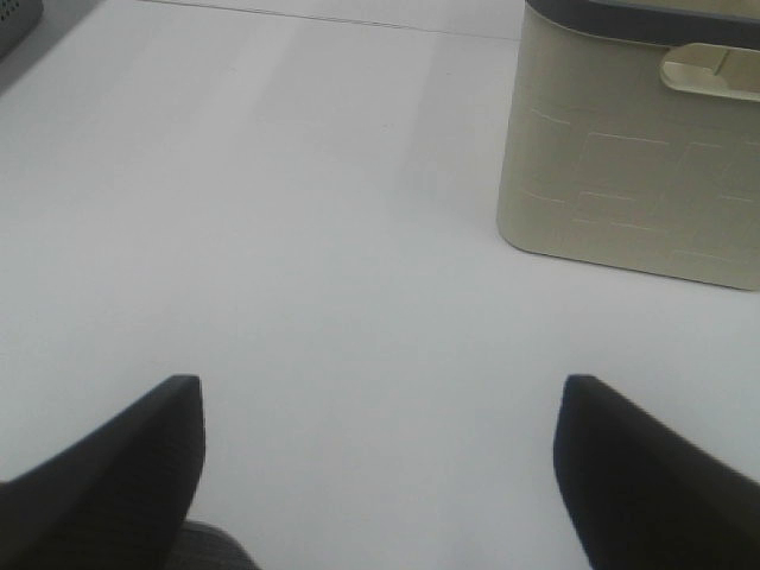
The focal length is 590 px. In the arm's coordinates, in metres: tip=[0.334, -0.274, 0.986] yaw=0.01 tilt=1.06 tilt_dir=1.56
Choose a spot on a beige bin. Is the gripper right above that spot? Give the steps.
Beige bin: at (629, 178)
Going straight down, the gripper lands: below the image
Error right in the image ≈ 0.175 m
Error up in the image ≈ 0.238 m
Image right, in the arm's axes = (cos(yaw), sin(yaw)) = (cos(0.01), sin(0.01)) = (1.000, 0.010)
Image up, in the arm's axes = (-sin(yaw), cos(yaw)) = (-0.010, 1.000)
Move = error right × image right + error up × image up = 0.175 × (1.000, 0.010) + 0.238 × (-0.010, 1.000) = (0.173, 0.240) m
New position = tip + move = (0.334, -0.274) + (0.173, 0.240) = (0.507, -0.034) m
Length of the move = √(0.173² + 0.240²) = 0.296 m
Lined up (within 0.02 m)? 0.296 ≥ 0.02, so no
